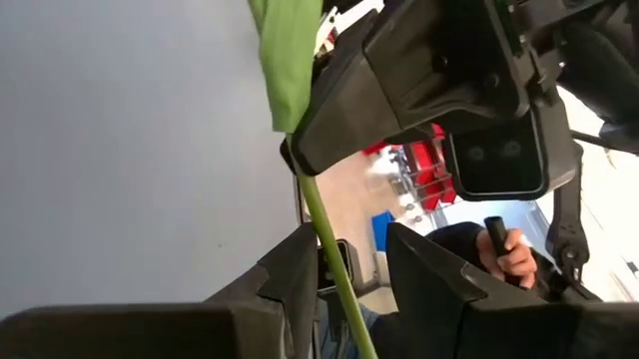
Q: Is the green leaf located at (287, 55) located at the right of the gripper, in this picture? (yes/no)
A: No
